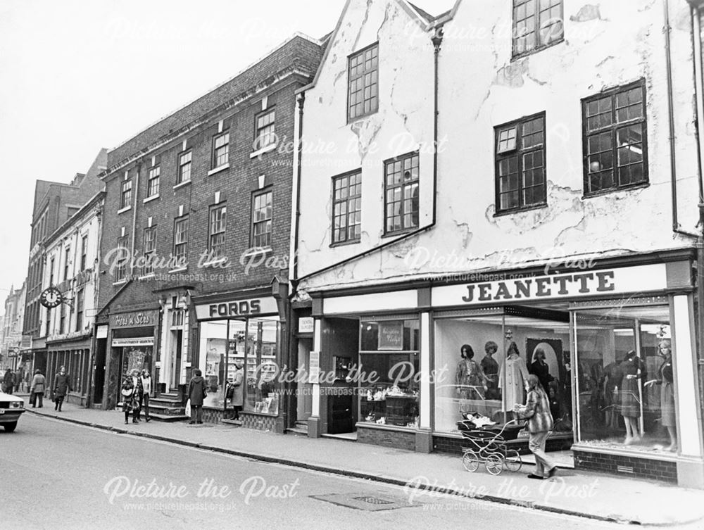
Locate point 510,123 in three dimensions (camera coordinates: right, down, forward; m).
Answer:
(3.21, -2.88, 13.74)

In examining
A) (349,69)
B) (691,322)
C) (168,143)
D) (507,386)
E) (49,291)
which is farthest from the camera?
(49,291)

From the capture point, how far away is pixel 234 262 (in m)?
20.9

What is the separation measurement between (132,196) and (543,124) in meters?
19.7

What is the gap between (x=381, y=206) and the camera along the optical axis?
53.5ft

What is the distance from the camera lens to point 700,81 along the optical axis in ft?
35.7

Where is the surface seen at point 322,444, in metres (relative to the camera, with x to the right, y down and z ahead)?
(-0.67, 4.14, 15.59)

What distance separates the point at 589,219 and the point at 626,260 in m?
1.14

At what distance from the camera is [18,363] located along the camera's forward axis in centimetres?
5594

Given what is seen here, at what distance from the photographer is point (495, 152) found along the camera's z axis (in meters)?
14.0

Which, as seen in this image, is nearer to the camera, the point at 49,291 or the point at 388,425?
the point at 388,425

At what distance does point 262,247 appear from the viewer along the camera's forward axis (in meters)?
19.9

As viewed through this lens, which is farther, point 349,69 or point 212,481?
point 349,69

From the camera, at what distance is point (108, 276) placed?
2973 cm

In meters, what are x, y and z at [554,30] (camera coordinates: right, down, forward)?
(3.93, -4.55, 13.12)

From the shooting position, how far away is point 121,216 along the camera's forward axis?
94.5 ft

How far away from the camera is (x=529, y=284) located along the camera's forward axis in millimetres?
12742

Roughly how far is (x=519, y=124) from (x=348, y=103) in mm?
5607

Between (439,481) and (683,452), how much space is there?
3.73 meters

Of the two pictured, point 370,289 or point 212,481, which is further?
point 370,289

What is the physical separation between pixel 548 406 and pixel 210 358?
13285mm

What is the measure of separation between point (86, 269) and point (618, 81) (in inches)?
1086

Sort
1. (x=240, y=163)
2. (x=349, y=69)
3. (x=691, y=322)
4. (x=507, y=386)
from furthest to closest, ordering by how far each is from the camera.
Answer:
(x=240, y=163) > (x=349, y=69) > (x=507, y=386) > (x=691, y=322)
